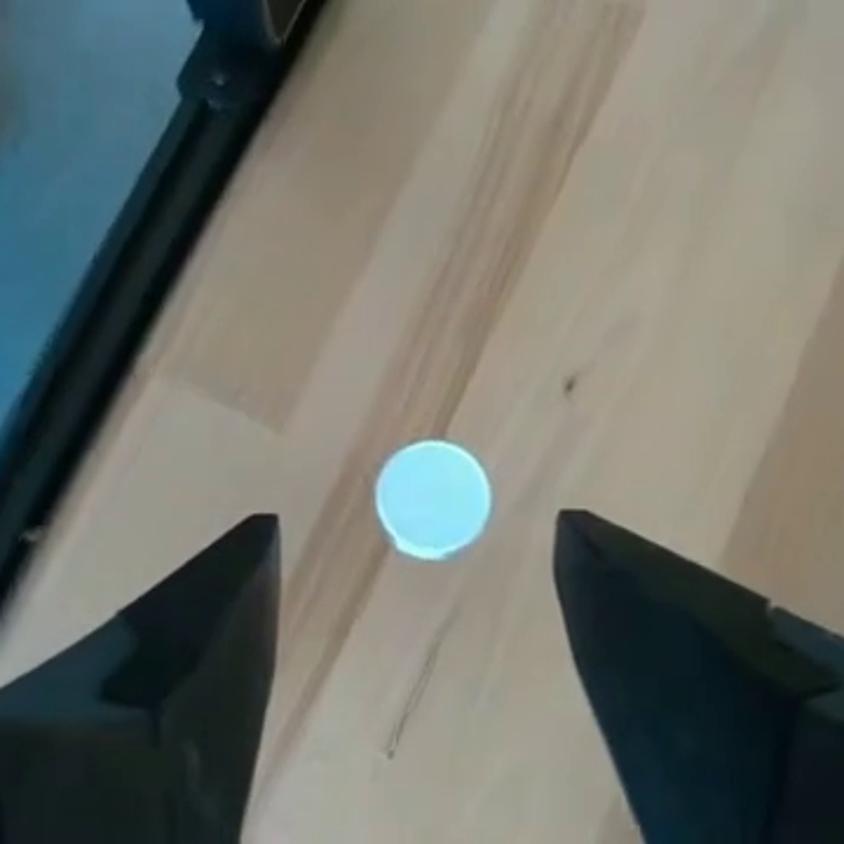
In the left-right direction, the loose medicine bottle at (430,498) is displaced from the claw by 0.7 centimeters to the right.
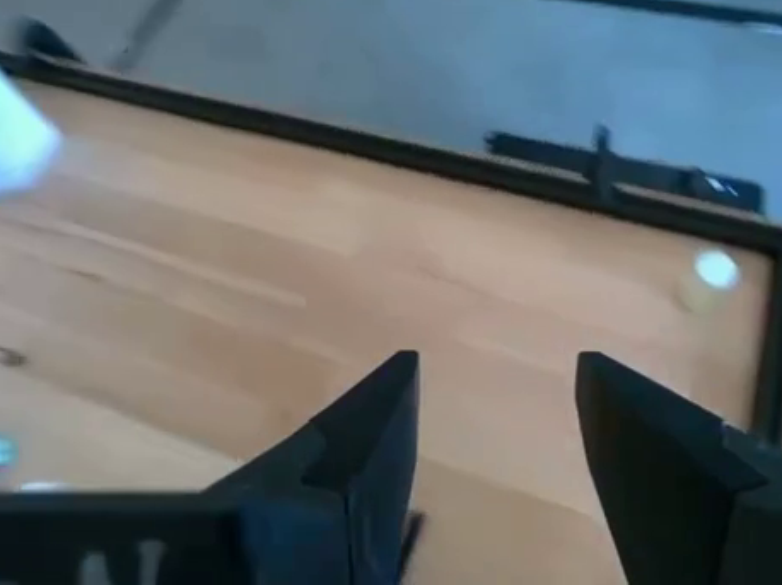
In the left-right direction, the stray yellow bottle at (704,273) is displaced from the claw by 19.3 centimeters to the right.
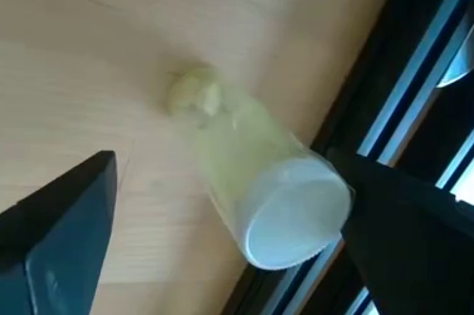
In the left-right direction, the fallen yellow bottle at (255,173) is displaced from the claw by 0.5 centimeters to the right.
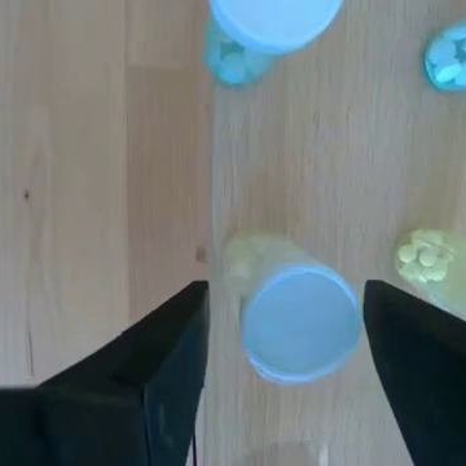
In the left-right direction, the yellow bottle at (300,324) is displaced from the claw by 0.3 centimeters to the right.
